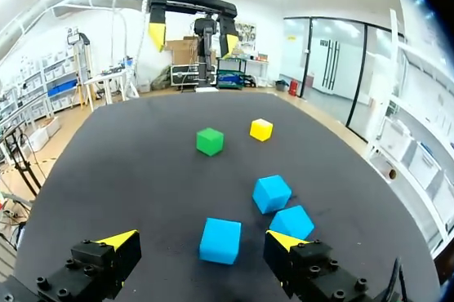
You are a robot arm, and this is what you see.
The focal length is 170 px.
[request] A robot must reject the incorrect claim about distance to the camera. Which does it reject: the yellow cube located at (260, 127) is nearer or the blue cube located at (220, 239) is nearer?
[reply] the yellow cube is nearer
[request] Suppose a lens blur is added that grows stronger with distance from the camera. Which of the yellow cube located at (260, 127) or the blue cube located at (220, 239) would be less blurred?
[reply] the blue cube
